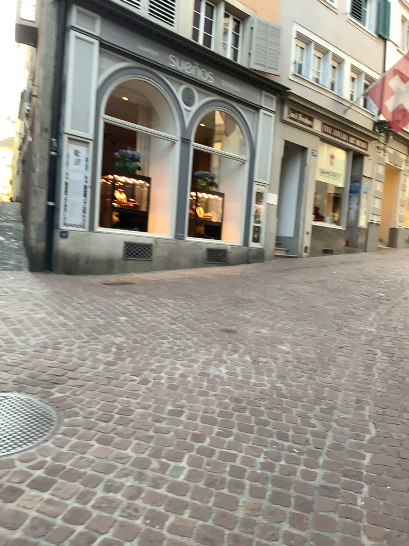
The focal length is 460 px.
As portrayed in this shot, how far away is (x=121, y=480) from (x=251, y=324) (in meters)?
2.95

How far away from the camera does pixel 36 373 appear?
120 inches

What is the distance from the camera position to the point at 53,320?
13.9 feet

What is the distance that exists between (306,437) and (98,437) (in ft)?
3.82

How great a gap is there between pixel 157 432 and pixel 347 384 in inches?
64.7

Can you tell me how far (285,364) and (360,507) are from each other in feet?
5.68

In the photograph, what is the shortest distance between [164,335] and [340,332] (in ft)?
6.35

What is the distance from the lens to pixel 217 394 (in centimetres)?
304

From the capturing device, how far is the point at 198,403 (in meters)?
2.89

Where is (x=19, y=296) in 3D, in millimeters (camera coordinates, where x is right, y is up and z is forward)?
(-1991, -317, 4930)

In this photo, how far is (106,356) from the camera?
350 cm

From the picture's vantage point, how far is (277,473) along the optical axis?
7.32 feet

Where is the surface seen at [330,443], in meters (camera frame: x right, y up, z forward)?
(0.71, -0.99, 2.56)

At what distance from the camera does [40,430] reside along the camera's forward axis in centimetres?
238

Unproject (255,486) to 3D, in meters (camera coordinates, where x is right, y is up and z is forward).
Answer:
(0.24, -1.01, 2.11)

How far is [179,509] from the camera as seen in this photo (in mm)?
1896

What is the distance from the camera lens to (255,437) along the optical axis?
256 cm
